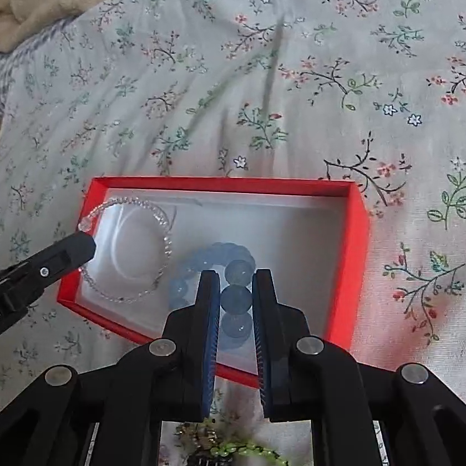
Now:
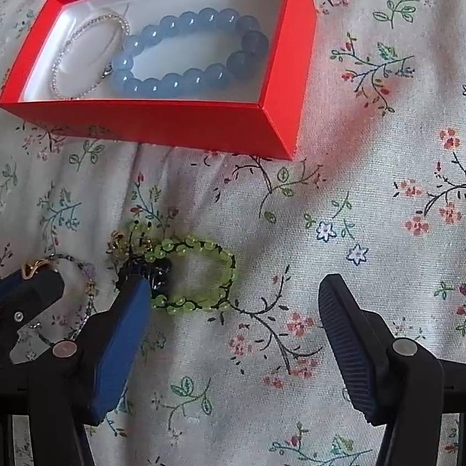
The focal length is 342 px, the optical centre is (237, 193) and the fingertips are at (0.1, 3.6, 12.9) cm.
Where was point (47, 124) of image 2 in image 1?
[106, 324]
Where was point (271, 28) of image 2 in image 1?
[329, 279]
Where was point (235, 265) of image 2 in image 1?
out of view
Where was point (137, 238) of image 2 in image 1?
[202, 428]
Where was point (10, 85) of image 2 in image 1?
[65, 281]
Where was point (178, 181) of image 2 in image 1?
[238, 390]
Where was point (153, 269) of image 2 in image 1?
[219, 465]
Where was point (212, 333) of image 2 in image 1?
out of view
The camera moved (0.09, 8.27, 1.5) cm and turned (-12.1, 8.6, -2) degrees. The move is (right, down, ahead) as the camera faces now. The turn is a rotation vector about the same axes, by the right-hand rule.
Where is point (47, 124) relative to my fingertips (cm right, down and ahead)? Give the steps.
Same point in image 1: (106, 324)
Lens distortion: too large to triangulate
Depth by eye ~ 19.8 cm
Right of the camera ~ -12.6 cm
Down from the camera ~ -4.6 cm
Offset = (right, down, depth) - fingertips = (-12.6, -4.6, 19.8) - (0.1, 3.6, 12.9) = (-12.7, -8.2, 6.9) cm
Would the fingertips close on that exact spot? no
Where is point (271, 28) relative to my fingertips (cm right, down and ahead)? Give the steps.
Same point in image 1: (329, 279)
Lens distortion: too large to triangulate
Depth by eye ~ 13.5 cm
Right of the camera ~ 1.4 cm
Down from the camera ~ -7.1 cm
Offset = (right, down, depth) - fingertips = (1.4, -7.1, 13.5) - (0.1, 3.6, 12.9) = (1.3, -10.7, 0.6) cm
Would the fingertips close on that exact spot? no
